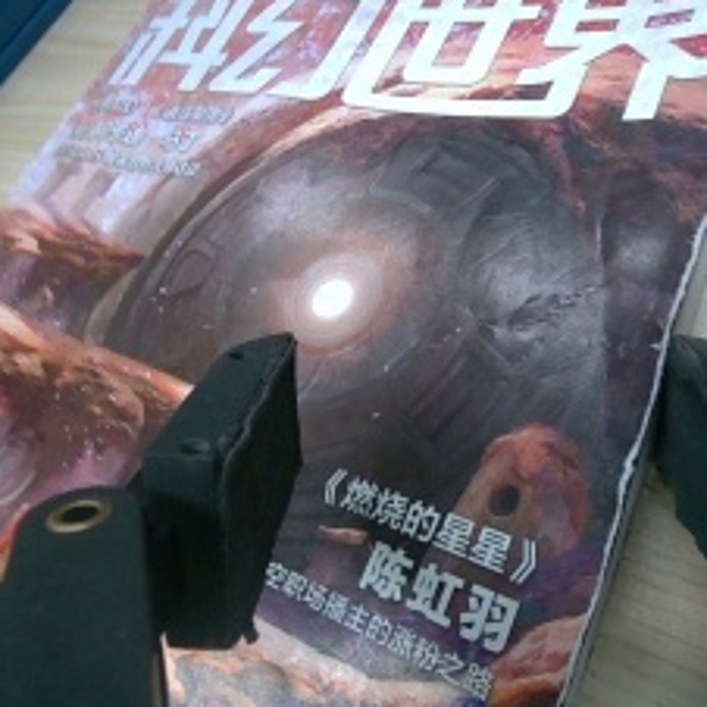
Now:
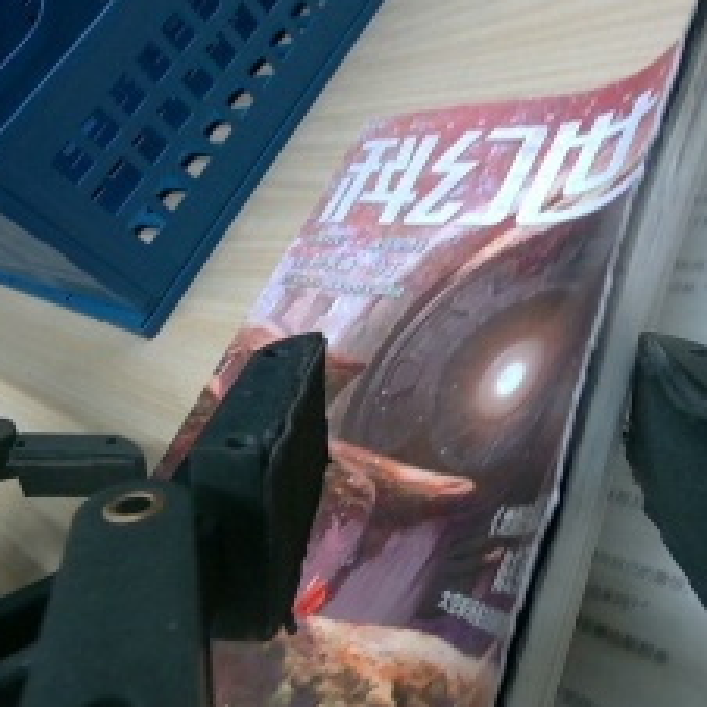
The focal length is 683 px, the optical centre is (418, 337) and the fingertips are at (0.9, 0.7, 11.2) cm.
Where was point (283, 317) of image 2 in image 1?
[51, 197]
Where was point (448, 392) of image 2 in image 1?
[245, 297]
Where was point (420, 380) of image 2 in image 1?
[210, 277]
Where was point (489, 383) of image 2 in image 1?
[301, 296]
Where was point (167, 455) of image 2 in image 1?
out of view
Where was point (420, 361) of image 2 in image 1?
[212, 255]
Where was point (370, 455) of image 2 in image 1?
[140, 366]
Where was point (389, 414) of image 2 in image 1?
[167, 317]
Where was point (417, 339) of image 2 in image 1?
[210, 228]
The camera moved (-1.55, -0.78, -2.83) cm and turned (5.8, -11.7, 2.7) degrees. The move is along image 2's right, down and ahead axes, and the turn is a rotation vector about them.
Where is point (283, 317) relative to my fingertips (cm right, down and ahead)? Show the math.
Match in image 1: (51, 197)
Lens distortion: small
With the camera's turn undone = (51, 197) rotated by (-5.8, 11.7, -2.7) degrees = (215, 289)
Parallax in x = 215 − 283 = -68 px
Pixels from centre = 215 − 418 = -203 px
Depth = (focal length × move right − pixels from centre × move ahead) ÷ parallax = (683 × (-1.55) − (-203) × (-2.83)) ÷ (-68) = (-1058.65 − 574.49) ÷ (-68) = -1633.14 ÷ (-68) = 24.0 cm
Right of the camera = (x − centre x) × depth ÷ focal length = (283 − 418) × 24.0 ÷ 683 = -4.7 cm
Down from the camera = (y − centre y) × depth ÷ focal length = (317 − 337) × 24.0 ÷ 683 = -0.7 cm
From the fingertips = (right, down, depth) − fingertips = (-4.7, -0.7, 24.0) − (0.9, 0.7, 11.2) = (-5.6, -1.4, 12.8) cm
Would the fingertips close on that exact spot? no
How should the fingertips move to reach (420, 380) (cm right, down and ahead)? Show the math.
Match in image 1: (210, 277)
Lens distortion: small
With the camera's turn undone = (210, 277) rotated by (-5.8, 11.7, -2.7) degrees = (355, 354)
Parallax in x = 355 − 420 = -65 px
Pixels from centre = 355 − 418 = -63 px
Depth = (focal length × move right − pixels from centre × move ahead) ÷ parallax = (683 × (-1.55) − (-63) × (-2.83)) ÷ (-65) = (-1058.65 − 178.29) ÷ (-65) = -1236.94 ÷ (-65) = 19.0 cm
Right of the camera = (x − centre x) × depth ÷ focal length = (420 − 418) × 19.0 ÷ 683 = 0.1 cm
Down from the camera = (y − centre y) × depth ÷ focal length = (380 − 337) × 19.0 ÷ 683 = 1.2 cm
From the fingertips = (right, down, depth) − fingertips = (0.1, 1.2, 19.0) − (0.9, 0.7, 11.2) = (-0.8, 0.5, 7.8) cm
Would the fingertips close on that exact spot? no
